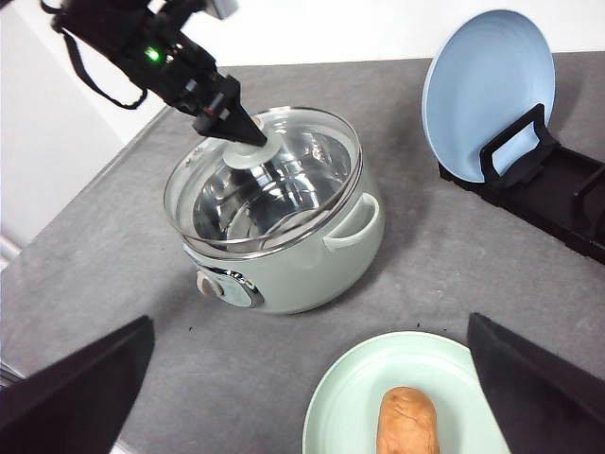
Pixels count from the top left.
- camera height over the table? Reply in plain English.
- The camera is 44.2 cm above the table.
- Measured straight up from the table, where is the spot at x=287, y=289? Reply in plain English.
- Measured up from the table, the spot at x=287, y=289 is at 7.7 cm.
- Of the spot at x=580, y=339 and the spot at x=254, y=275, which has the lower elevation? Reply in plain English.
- Of the spot at x=580, y=339 and the spot at x=254, y=275, the spot at x=580, y=339 is lower.
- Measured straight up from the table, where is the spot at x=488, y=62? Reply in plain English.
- Relative to the table, the height of the spot at x=488, y=62 is 13.0 cm.
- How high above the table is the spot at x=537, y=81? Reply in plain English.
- Measured up from the table, the spot at x=537, y=81 is at 8.5 cm.
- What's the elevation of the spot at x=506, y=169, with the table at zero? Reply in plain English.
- Relative to the table, the height of the spot at x=506, y=169 is 2.2 cm.
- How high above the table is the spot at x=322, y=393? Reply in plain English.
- The spot at x=322, y=393 is 2.2 cm above the table.
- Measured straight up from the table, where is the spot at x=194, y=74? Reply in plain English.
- Measured up from the table, the spot at x=194, y=74 is at 27.7 cm.
